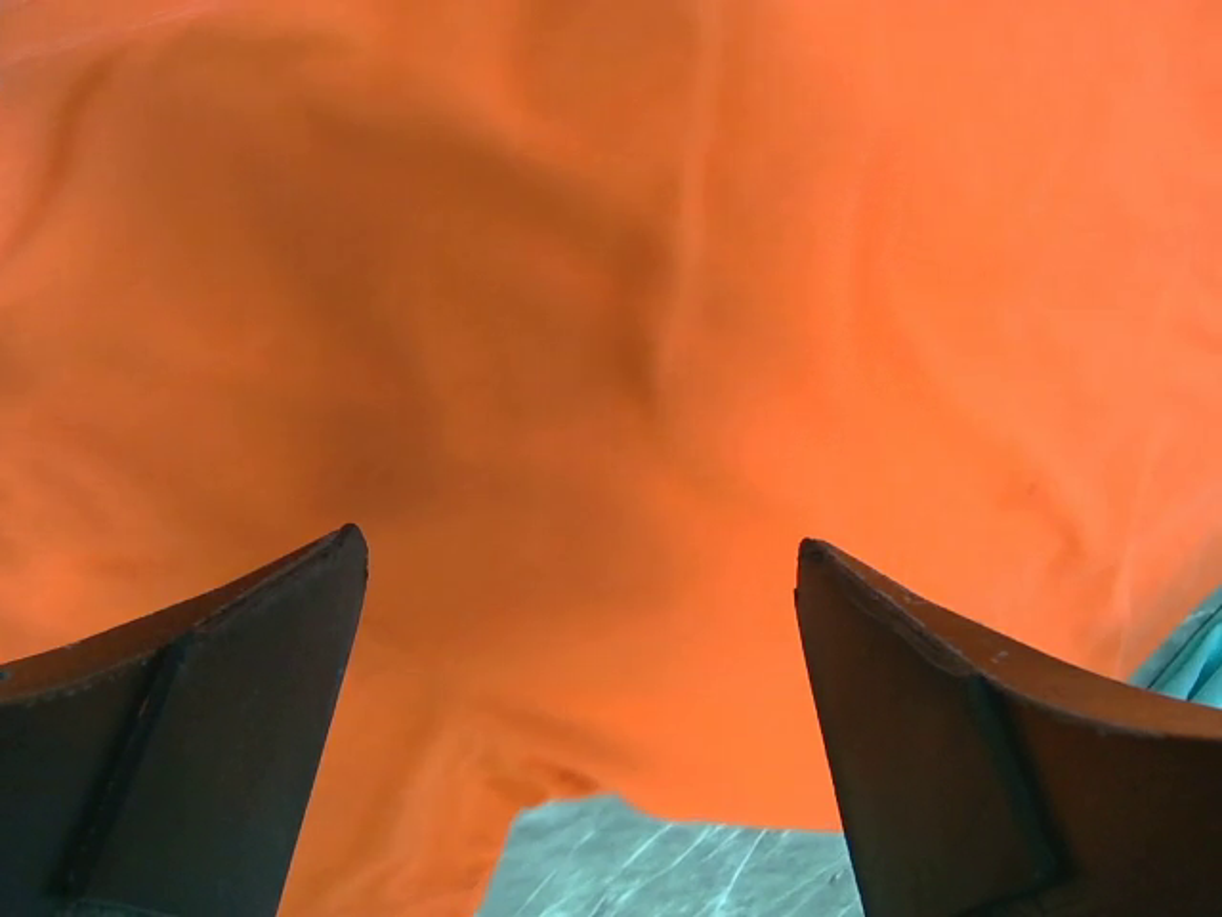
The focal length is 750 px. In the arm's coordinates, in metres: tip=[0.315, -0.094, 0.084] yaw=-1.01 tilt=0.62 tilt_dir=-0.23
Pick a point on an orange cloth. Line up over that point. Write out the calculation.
Orange cloth: at (600, 300)
Where the gripper would land: (469, 422)
Offset right in the image ≈ 0.039 m
Offset up in the image ≈ 0.031 m
Image right, in the arm's axes = (cos(yaw), sin(yaw)) = (cos(-1.01), sin(-1.01)) = (0.532, -0.847)
Image up, in the arm's axes = (-sin(yaw), cos(yaw)) = (0.847, 0.532)
Move = offset right · image right + offset up · image up = 0.039 · (0.532, -0.847) + 0.031 · (0.847, 0.532) = (0.047, -0.017) m
Goal = tip + move = (0.315, -0.094) + (0.047, -0.017) = (0.362, -0.111) m
Length of the move = √(0.047² + (-0.017)²) = 0.050 m
Lined up before the move (within 0.02 m)? 0.050 ≥ 0.02, so no
